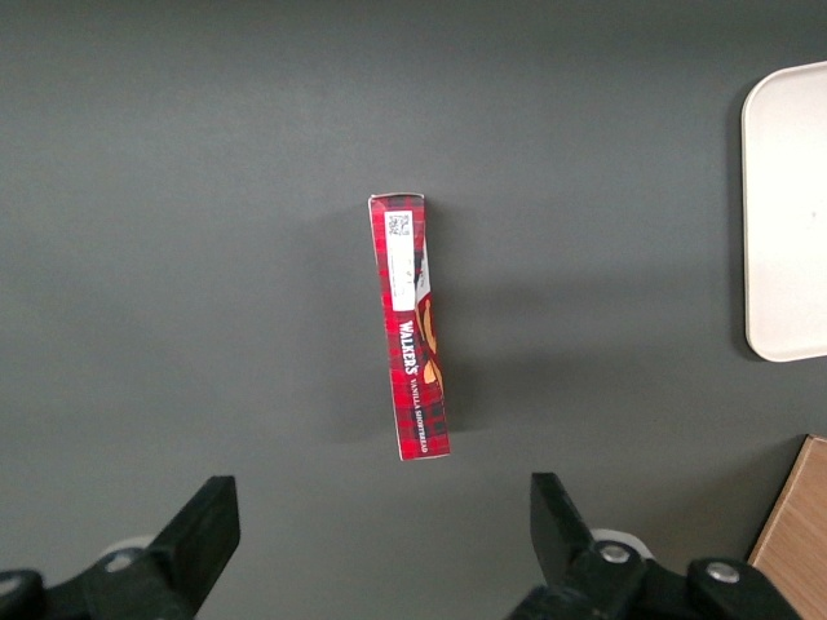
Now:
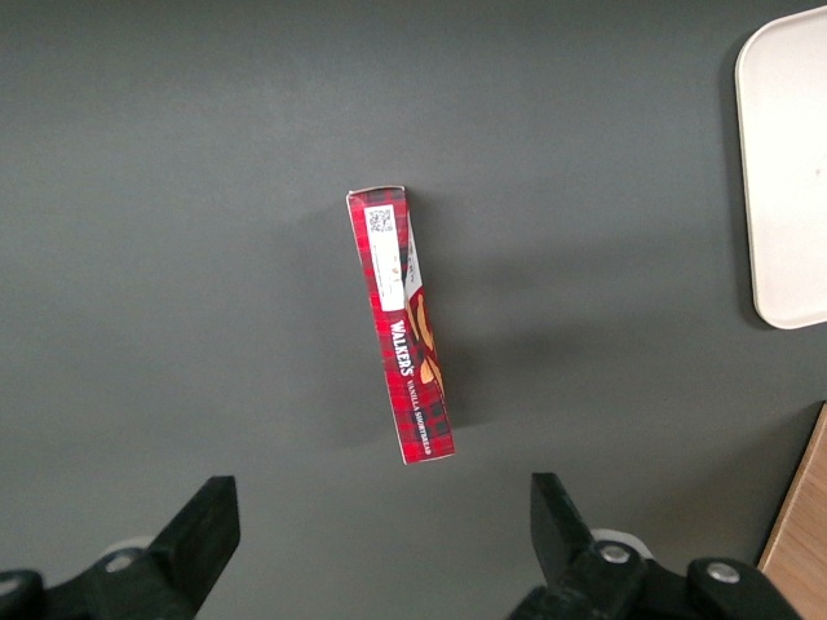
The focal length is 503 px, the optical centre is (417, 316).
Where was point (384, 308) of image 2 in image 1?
[395, 307]
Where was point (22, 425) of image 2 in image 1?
[31, 395]
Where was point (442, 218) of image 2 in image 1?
[455, 229]
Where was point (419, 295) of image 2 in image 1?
[427, 300]
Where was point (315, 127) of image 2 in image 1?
[342, 132]
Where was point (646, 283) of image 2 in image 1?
[645, 307]
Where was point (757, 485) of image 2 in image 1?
[738, 511]
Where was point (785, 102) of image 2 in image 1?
[786, 146]
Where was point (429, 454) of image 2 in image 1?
[425, 452]
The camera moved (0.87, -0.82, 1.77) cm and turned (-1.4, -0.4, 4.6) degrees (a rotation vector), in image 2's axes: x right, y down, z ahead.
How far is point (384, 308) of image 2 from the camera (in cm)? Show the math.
Same point in image 1: (395, 307)
Lens distortion: small
With the camera's turn undone = (395, 307) rotated by (1.4, 0.4, -4.6) degrees = (397, 296)
Disparity in x = 397 - 384 = 13 px
Pixels from centre = 397 - 417 = -20 px
Depth = (focal length · move right - pixels from centre · move ahead) / disparity = (503 · 0.87 - (-20) · 1.77) / 13 = (437.61 - (-35.4)) / 13 = 473.01 / 13 = 36.4 cm
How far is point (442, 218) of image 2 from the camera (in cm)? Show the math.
Same point in image 1: (455, 229)
Lens distortion: small
With the camera's turn undone = (455, 229) rotated by (1.4, 0.4, -4.6) degrees = (451, 213)
Disparity in x = 451 - 442 = 9 px, too small to triangulate
Estimated depth ≈ 44.7 cm
